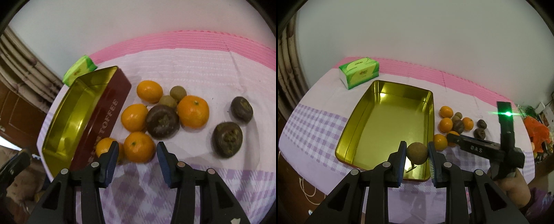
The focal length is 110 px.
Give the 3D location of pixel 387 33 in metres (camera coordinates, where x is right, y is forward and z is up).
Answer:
(-0.136, 0.379, 0.394)

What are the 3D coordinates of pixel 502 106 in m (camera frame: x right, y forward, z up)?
(0.139, 0.131, 0.016)

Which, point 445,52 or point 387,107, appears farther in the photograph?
point 445,52

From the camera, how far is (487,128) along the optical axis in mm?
322

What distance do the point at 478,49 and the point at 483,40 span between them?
6.7 cm

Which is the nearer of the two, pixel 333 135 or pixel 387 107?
pixel 333 135

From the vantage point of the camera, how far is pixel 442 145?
8.78 inches

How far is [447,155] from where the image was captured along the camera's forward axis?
23.5cm

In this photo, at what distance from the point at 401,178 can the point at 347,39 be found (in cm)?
67.7

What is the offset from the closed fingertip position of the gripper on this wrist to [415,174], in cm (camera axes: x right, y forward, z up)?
(-0.1, 6.5, -8.5)

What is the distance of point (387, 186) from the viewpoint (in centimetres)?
6.4

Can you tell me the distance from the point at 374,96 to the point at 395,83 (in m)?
0.077

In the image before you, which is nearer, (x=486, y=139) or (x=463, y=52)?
(x=486, y=139)

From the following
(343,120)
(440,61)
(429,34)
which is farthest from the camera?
(440,61)

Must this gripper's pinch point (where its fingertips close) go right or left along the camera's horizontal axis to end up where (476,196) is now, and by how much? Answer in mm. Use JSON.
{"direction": "right", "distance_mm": 40}

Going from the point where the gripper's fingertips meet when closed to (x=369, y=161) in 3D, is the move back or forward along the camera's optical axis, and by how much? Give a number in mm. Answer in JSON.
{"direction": "forward", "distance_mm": 59}

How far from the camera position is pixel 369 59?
327 mm

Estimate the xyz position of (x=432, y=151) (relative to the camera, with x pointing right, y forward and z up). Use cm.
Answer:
(1.5, 9.9, -3.4)

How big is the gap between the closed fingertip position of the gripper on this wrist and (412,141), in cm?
11.4

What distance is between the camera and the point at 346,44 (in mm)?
401

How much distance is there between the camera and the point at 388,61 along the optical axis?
1.560ft

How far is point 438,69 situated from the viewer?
51.0 centimetres

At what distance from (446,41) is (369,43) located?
1.262 ft

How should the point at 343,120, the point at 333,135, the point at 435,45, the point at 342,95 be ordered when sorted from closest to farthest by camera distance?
the point at 333,135 → the point at 343,120 → the point at 342,95 → the point at 435,45

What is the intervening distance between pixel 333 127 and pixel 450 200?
284 mm

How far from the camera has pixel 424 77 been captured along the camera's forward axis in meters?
0.430

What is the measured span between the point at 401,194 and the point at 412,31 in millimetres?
574
